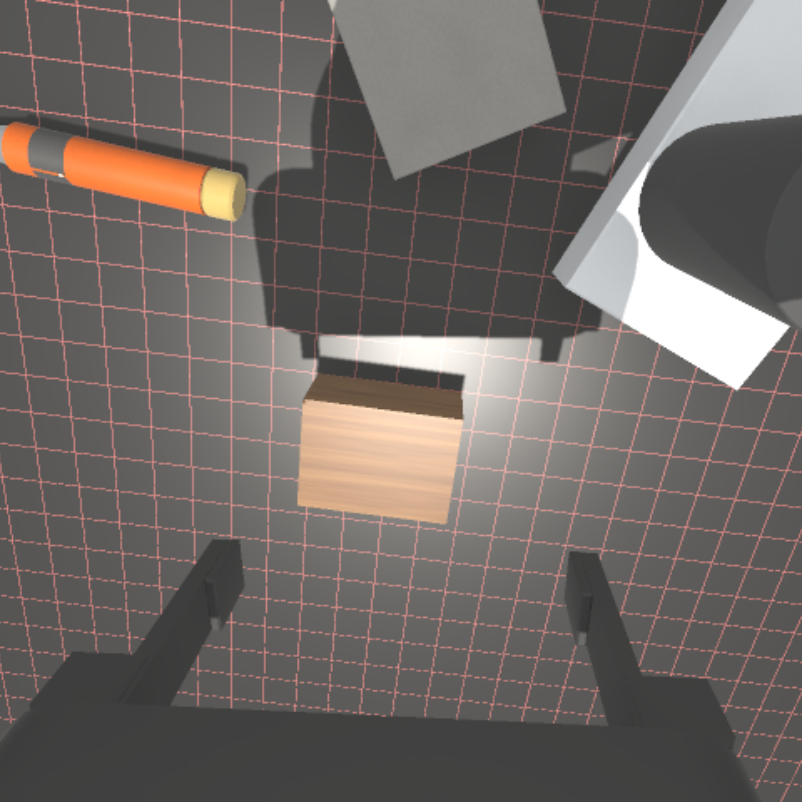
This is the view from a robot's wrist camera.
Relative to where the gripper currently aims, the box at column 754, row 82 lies 9.4 centimetres right and 11.4 centimetres up.
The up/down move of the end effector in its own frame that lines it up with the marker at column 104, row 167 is 9.2 centimetres up.
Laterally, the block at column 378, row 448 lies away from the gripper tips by 1.5 centimetres left.
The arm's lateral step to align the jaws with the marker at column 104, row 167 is 10.0 centimetres left.
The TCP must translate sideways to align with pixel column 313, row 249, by 3.9 centimetres left.
